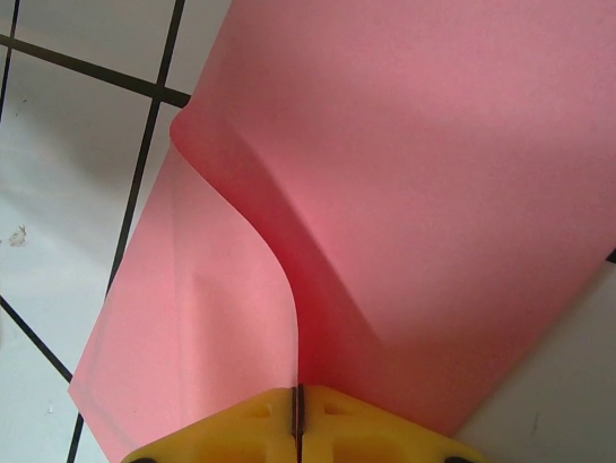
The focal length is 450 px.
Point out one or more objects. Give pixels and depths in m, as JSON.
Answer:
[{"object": "folded pink paper", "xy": [437, 197], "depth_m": 0.081}]

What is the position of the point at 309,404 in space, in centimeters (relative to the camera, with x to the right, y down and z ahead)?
(0.0, 3.1, 7.9)

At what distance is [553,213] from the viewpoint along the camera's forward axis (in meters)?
0.07

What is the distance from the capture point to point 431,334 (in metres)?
0.08

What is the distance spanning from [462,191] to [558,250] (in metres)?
0.02

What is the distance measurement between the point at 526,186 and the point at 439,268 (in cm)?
2.0

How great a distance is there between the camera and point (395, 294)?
0.277 feet

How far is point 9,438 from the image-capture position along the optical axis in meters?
0.17

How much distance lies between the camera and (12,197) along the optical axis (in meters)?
0.17

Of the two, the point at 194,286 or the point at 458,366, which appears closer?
the point at 458,366

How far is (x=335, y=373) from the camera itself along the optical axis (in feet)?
0.30

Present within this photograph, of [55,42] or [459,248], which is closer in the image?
[459,248]

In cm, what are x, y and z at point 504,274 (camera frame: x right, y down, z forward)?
(3.2, 0.7, 7.4)

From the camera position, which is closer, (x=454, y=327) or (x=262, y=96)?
(x=454, y=327)

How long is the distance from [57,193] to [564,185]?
0.15 m

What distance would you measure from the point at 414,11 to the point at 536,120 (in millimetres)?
30

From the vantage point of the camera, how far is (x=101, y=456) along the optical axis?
0.452 feet

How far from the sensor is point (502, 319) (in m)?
0.07
